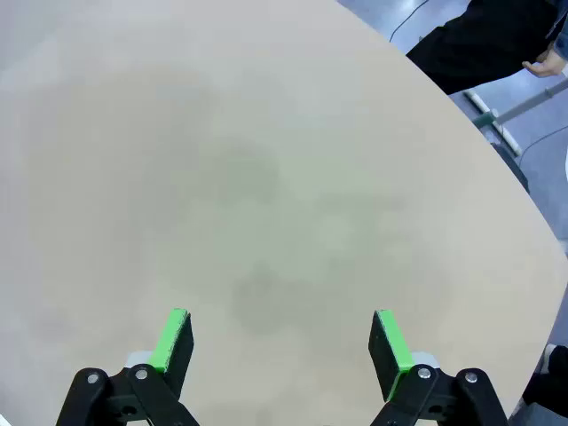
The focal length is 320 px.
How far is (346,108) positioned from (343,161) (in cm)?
5.6

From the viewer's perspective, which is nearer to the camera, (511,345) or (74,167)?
(74,167)

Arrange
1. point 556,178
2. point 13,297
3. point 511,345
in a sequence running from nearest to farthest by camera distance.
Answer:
point 13,297
point 511,345
point 556,178

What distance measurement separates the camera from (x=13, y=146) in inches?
8.77

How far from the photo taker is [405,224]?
291mm

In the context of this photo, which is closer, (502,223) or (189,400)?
(189,400)

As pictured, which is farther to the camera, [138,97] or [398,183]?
[398,183]

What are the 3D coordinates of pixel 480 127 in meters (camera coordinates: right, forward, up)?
(1.050, 1.455, 0.499)

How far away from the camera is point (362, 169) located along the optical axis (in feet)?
0.950

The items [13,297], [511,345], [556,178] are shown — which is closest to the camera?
[13,297]

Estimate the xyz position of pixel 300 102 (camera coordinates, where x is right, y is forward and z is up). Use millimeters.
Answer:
(14, 286, 110)

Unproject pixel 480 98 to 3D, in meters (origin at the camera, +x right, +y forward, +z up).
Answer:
(1.107, 1.493, 0.692)

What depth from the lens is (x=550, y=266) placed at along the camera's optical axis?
1.109 feet

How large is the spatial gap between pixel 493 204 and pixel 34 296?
48.4 cm

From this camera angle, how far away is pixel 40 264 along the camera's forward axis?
21.7 centimetres

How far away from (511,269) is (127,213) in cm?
41.4

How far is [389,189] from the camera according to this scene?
0.960ft

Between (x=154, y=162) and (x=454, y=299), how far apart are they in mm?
315

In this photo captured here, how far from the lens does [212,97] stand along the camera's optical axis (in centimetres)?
26.9

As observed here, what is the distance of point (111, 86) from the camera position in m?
0.251

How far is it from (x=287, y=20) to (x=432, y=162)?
0.711ft

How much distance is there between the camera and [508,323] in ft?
1.006

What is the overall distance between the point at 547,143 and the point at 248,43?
228.0 centimetres
